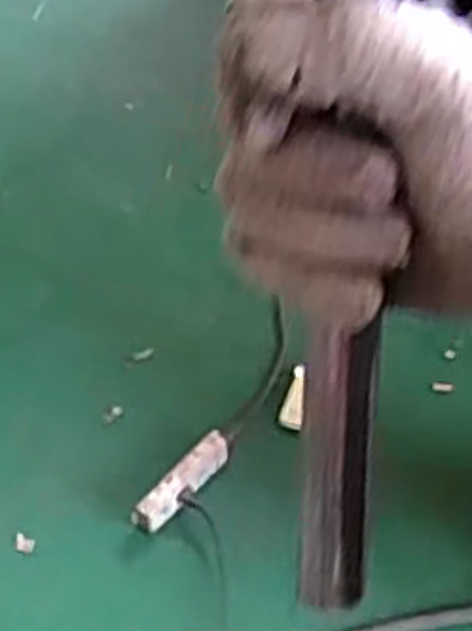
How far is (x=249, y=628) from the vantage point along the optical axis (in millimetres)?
1591

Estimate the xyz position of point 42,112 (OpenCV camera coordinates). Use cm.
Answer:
(-39.1, -41.2, 232.1)

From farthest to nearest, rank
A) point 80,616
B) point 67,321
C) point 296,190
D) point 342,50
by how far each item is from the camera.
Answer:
point 67,321 > point 80,616 > point 296,190 > point 342,50

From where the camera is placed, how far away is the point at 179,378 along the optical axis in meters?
1.930

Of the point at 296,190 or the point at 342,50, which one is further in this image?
the point at 296,190

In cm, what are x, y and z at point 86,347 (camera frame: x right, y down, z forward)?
(-24.5, 5.1, 192.0)

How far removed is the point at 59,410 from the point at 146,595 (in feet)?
1.185

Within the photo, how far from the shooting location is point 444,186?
34.4cm

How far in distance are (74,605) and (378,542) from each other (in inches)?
16.89

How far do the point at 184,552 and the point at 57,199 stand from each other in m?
0.732

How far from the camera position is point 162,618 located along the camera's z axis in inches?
63.71

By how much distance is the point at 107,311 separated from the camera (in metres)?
1.949

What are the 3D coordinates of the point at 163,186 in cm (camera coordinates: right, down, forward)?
(-13.2, -23.8, 210.2)

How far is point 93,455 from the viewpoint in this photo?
1854 mm

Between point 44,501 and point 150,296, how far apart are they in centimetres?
38.7

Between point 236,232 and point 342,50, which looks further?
point 236,232

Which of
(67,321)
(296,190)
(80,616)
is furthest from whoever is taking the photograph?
(67,321)

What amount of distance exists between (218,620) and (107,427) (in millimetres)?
399

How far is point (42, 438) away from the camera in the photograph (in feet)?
6.045

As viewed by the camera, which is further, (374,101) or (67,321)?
(67,321)

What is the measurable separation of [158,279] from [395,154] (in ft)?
5.499

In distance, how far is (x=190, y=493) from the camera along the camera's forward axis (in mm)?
1735

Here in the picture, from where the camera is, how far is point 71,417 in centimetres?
186.5
